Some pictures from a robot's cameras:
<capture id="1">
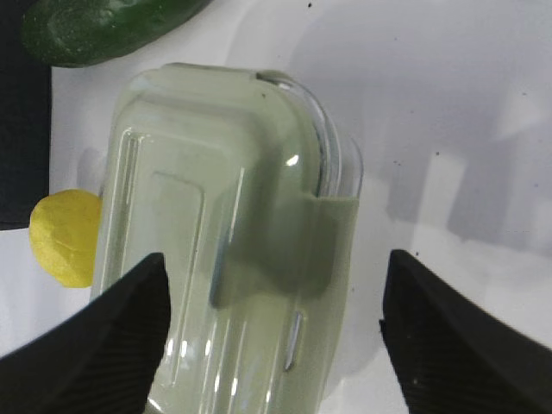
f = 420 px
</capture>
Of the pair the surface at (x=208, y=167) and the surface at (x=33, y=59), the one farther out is the surface at (x=33, y=59).
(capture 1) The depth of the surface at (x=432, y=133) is 5.8 in.
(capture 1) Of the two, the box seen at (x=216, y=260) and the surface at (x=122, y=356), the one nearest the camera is the surface at (x=122, y=356).
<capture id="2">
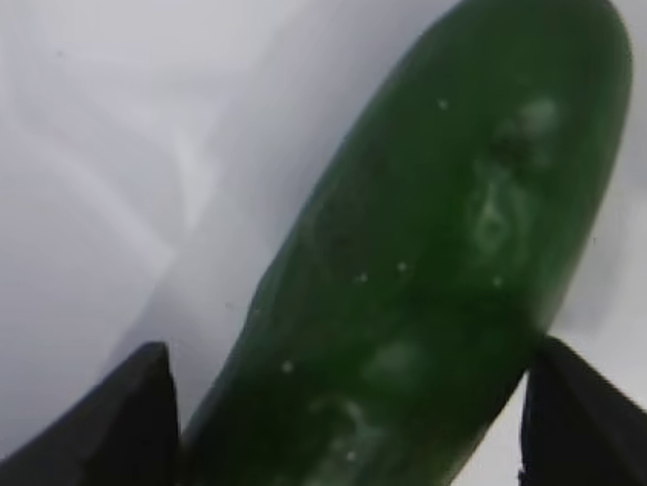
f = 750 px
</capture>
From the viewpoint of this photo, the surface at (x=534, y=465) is 4.3 in away.
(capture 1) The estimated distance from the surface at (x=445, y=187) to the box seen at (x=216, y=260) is 3.2 in.
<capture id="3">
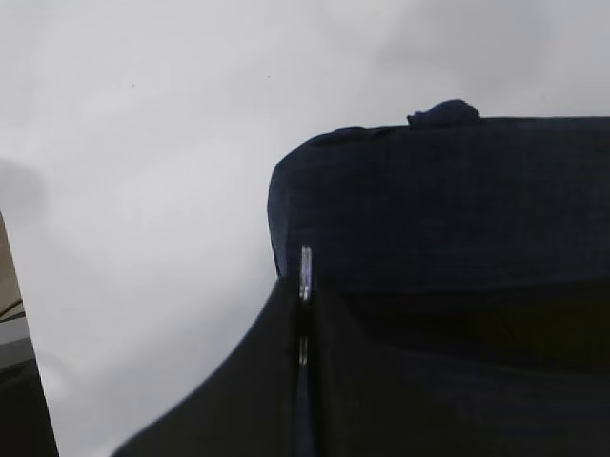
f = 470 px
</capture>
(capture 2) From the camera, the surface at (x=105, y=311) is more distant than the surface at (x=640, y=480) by 3.6 in.
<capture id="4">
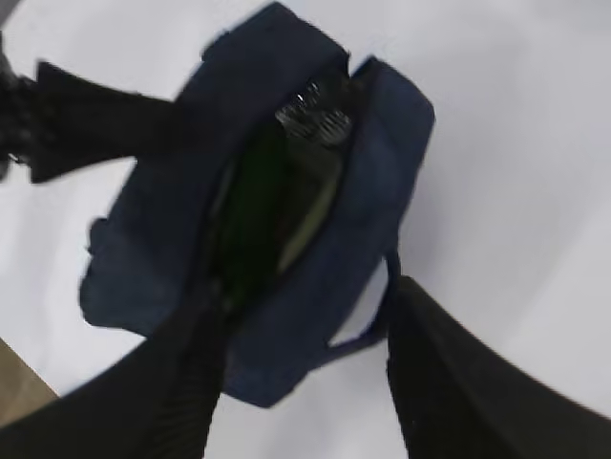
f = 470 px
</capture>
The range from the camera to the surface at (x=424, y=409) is 3.6 in.
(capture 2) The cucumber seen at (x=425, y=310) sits 3.7 in from the camera.
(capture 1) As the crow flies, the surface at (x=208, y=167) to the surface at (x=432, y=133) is 3.1 in.
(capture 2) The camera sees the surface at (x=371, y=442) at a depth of 3.9 in.
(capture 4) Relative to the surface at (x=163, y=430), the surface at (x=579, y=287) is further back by 11.8 in.
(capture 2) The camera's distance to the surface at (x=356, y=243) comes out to 3.7 in.
